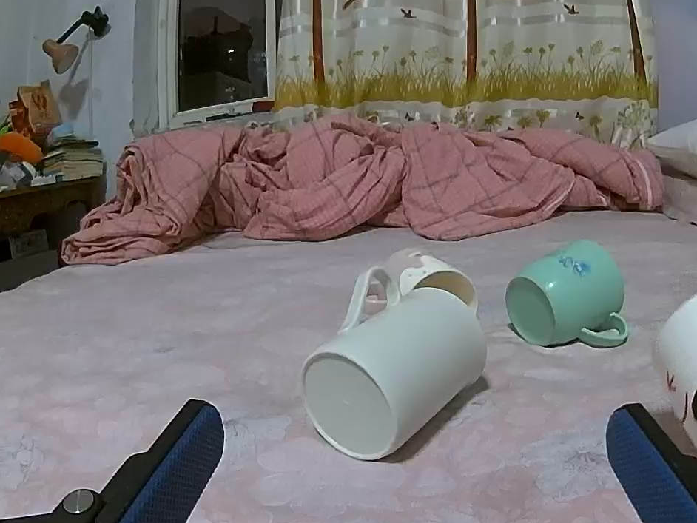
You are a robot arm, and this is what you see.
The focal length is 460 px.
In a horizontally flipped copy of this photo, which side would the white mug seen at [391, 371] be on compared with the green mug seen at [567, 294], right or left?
right

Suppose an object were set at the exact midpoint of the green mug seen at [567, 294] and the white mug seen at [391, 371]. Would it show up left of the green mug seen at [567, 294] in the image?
yes

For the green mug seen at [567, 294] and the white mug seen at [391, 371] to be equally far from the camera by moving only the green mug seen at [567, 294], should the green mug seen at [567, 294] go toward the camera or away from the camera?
toward the camera

